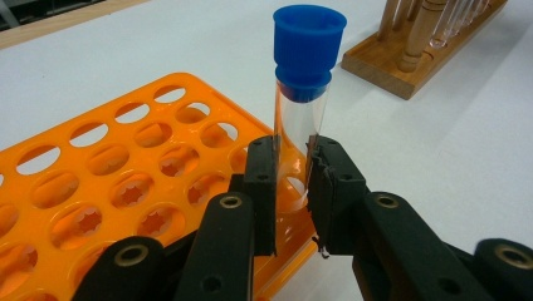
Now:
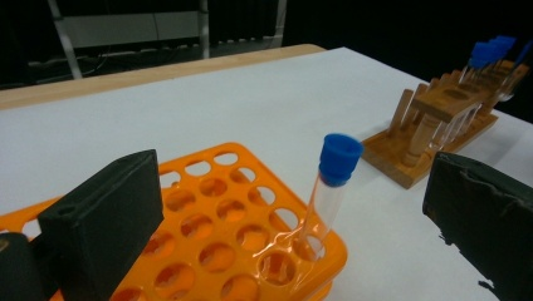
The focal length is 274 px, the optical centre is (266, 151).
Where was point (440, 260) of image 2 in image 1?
[453, 176]
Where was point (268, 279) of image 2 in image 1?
hidden
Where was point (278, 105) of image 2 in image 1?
[243, 26]
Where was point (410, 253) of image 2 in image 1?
[417, 174]
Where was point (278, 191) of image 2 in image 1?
[241, 125]
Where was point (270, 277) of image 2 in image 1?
hidden
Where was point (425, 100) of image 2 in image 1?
out of view
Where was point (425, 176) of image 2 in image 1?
[428, 79]
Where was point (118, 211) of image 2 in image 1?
on the gripper
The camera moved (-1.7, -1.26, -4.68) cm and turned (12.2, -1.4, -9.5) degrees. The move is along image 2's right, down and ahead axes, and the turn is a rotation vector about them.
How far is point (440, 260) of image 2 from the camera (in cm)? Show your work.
Match in image 1: (453, 176)
Lens distortion: small
Corrected for the turn = (453, 176) rotated by (-12.2, 1.4, 9.5) degrees = (462, 272)
Parallax in x = 462 - 440 = 22 px
Pixels from centre = 462 - 266 = 196 px
Depth = (focal length · move right - pixels from centre · move ahead) / parallax = (274 · (-1.7) - 196 · (-4.68)) / 22 = (-465.8 - (-917.28)) / 22 = 451.48 / 22 = 20.5 cm
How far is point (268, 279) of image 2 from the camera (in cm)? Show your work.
Match in image 1: hidden, so can't triangulate
Depth ≈ 13.7 cm
